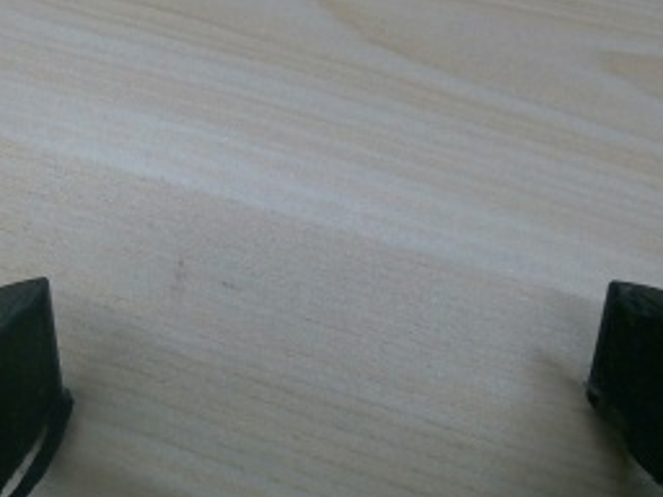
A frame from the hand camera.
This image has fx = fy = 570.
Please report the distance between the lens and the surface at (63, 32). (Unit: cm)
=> Maybe 13.6 cm.
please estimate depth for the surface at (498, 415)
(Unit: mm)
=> About 102 mm from the camera.
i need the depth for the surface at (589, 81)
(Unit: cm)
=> The depth is 14.1 cm.
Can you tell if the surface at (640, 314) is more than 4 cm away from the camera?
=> yes
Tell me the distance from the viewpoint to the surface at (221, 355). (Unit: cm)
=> That's 10.2 cm.
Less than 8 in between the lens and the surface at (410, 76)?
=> yes
